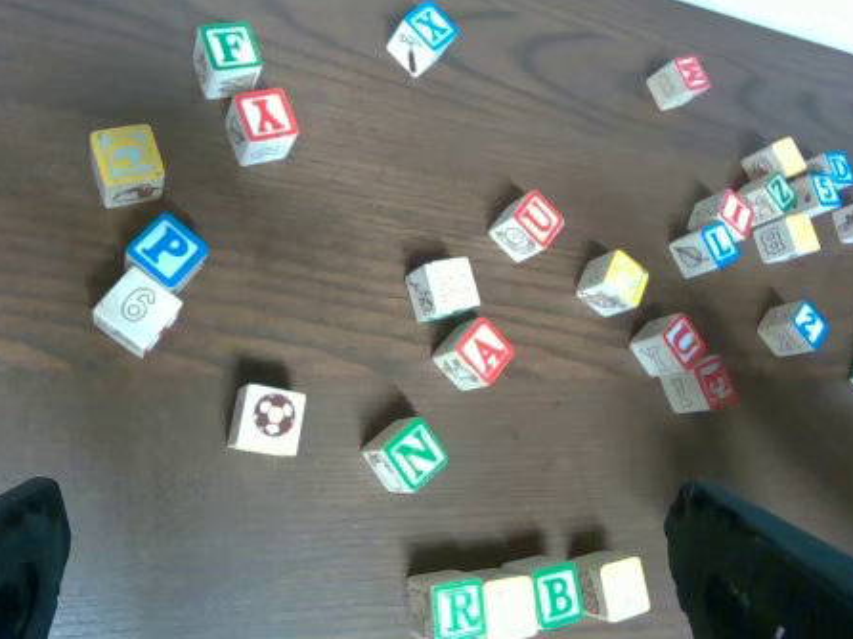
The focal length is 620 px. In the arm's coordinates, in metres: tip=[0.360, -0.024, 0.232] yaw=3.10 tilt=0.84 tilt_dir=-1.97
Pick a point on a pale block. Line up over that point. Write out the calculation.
Pale block: at (270, 408)
Spot straight below the gripper: (180, 501)
Gap right in the image ≈ 0.035 m
Gap up in the image ≈ 0.045 m
Image right, in the arm's axes = (cos(yaw), sin(yaw)) = (cos(3.10), sin(3.10)) = (-0.999, 0.042)
Image up, in the arm's axes = (-sin(yaw), cos(yaw)) = (-0.042, -0.999)
Move = gap right × image right + gap up × image up = 0.035 × (-0.999, 0.042) + 0.045 × (-0.042, -0.999) = (-0.037, -0.043) m
Goal = tip + move = (0.360, -0.024) + (-0.037, -0.043) = (0.323, -0.067) m
Distance to move = √((-0.037)² + (-0.043)²) = 0.057 m
Lined up already (within 0.02 m)? 0.057 ≥ 0.02, so no
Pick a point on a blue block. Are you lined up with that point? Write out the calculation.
Blue block: at (169, 249)
Spot straight below the gripper: (180, 501)
Gap right in the image ≈ -0.021 m
Gap up in the image ≈ 0.118 m
Image right, in the arm's axes = (cos(yaw), sin(yaw)) = (cos(3.10), sin(3.10)) = (-0.999, 0.042)
Image up, in the arm's axes = (-sin(yaw), cos(yaw)) = (-0.042, -0.999)
Move = gap right × image right + gap up × image up = -0.021 × (-0.999, 0.042) + 0.118 × (-0.042, -0.999) = (0.016, -0.119) m
Goal = tip + move = (0.360, -0.024) + (0.016, -0.119) = (0.376, -0.143) m
Distance to move = √(0.016² + (-0.119)²) = 0.120 m
Lined up (within 0.02 m)? 0.120 ≥ 0.02, so no
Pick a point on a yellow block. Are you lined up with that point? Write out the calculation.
Yellow block: at (125, 154)
Spot straight below the gripper: (180, 501)
Gap right in the image ≈ -0.048 m
Gap up in the image ≈ 0.165 m
Image right, in the arm's axes = (cos(yaw), sin(yaw)) = (cos(3.10), sin(3.10)) = (-0.999, 0.042)
Image up, in the arm's axes = (-sin(yaw), cos(yaw)) = (-0.042, -0.999)
Move = gap right × image right + gap up × image up = -0.048 × (-0.999, 0.042) + 0.165 × (-0.042, -0.999) = (0.041, -0.167) m
Goal = tip + move = (0.360, -0.024) + (0.041, -0.167) = (0.401, -0.191) m
Distance to move = √(0.041² + (-0.167)²) = 0.172 m
Lined up (within 0.02 m)? 0.172 ≥ 0.02, so no
